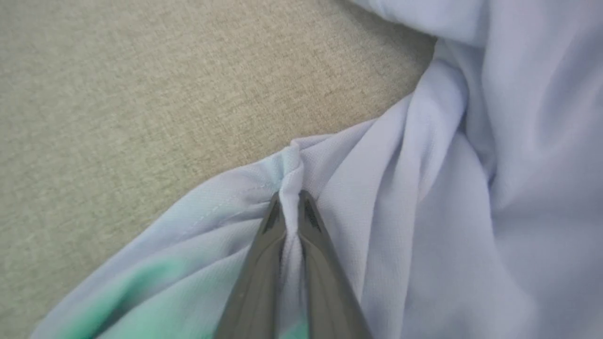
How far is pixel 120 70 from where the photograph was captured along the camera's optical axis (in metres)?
0.118

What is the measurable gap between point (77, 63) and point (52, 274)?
0.103 m

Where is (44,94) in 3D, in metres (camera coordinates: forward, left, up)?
(0.110, 0.127, 0.035)

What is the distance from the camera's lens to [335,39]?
140 mm

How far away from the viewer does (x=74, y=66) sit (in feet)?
0.381

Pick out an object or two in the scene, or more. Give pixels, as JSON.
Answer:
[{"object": "garment", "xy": [471, 211]}]

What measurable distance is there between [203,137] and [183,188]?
0.026 m

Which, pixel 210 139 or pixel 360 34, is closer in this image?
pixel 210 139

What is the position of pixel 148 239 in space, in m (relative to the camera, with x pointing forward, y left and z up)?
(0.088, 0.058, -0.029)

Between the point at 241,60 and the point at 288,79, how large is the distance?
2.8cm

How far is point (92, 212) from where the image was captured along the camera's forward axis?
97 millimetres

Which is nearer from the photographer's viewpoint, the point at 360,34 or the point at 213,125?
the point at 213,125

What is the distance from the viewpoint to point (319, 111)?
0.125 meters

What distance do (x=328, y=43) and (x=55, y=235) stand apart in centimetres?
16.4

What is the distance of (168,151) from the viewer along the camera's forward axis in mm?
108

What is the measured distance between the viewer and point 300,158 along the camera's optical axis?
10.8 cm

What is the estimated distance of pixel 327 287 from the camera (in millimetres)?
61
